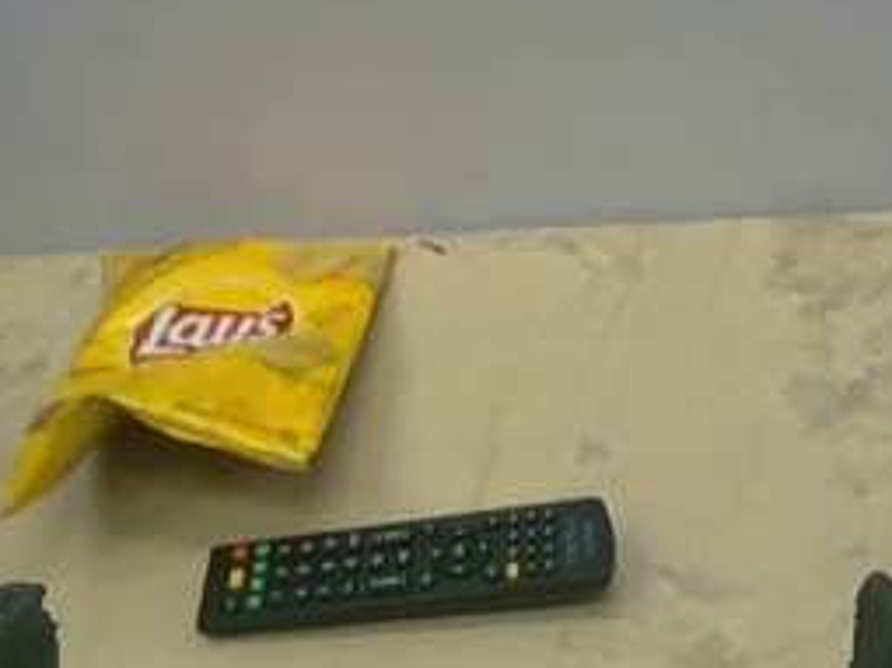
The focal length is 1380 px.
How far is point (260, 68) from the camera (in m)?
0.746
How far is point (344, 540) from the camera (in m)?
0.620
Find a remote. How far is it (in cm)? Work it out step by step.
Location: (522, 554)
Edge pixels: (201, 598), (614, 545)
Size in the image = √((614 − 201)² + (598 − 545)²) = 416 px
Real size ≈ 18.5 cm
Depth = focal length × real size ÷ size in the image = 1380 × 18.5 ÷ 416 = 61.4 cm
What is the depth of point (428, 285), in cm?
76.7
